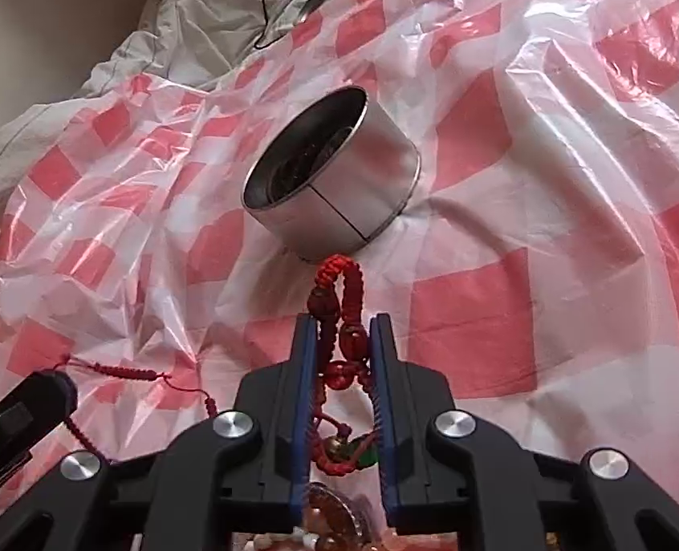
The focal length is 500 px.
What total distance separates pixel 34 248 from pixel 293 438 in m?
0.484

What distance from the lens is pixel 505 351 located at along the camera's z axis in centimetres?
16.0

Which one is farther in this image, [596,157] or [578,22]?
[578,22]

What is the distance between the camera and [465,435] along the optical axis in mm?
79

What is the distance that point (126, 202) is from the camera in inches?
20.27

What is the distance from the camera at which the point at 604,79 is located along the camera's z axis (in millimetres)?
181

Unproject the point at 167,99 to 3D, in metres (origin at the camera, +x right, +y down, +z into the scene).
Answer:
(-0.249, -0.247, 0.645)

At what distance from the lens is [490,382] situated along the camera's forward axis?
0.517 ft

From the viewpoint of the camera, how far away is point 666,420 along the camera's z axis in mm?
107

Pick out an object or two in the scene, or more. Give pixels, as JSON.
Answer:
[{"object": "red braided bracelet", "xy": [342, 295]}]

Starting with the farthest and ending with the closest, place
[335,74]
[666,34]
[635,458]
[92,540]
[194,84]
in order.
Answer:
1. [194,84]
2. [335,74]
3. [666,34]
4. [635,458]
5. [92,540]

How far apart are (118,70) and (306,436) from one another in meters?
0.752

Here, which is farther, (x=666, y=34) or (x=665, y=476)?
(x=666, y=34)

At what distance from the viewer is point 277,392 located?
0.095 meters

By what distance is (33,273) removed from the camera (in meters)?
0.428

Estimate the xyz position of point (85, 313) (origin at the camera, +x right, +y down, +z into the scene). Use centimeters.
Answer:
(-24.2, 4.2, 42.8)

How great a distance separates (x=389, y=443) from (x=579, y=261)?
0.107 meters

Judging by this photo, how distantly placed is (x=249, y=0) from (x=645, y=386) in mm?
869
